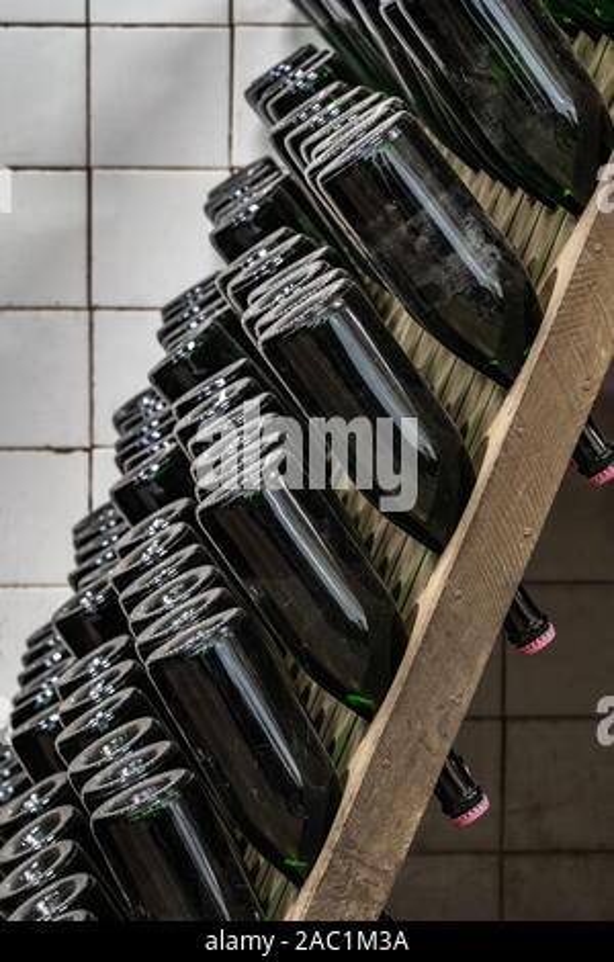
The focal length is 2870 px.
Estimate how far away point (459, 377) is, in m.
2.171
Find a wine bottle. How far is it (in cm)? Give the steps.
Position in the image: (379, 398)
Opposite edges: (301, 303), (543, 643)
Size in the image = √((543 − 301)² + (643 − 303)²) = 417 px
Actual size ≈ 30.0 cm
Distance from the camera = focal length × actual size ÷ size in the image = 2870 × 30.0 ÷ 417 = 206.5 cm
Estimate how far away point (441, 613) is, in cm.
202.8
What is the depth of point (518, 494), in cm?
203.6
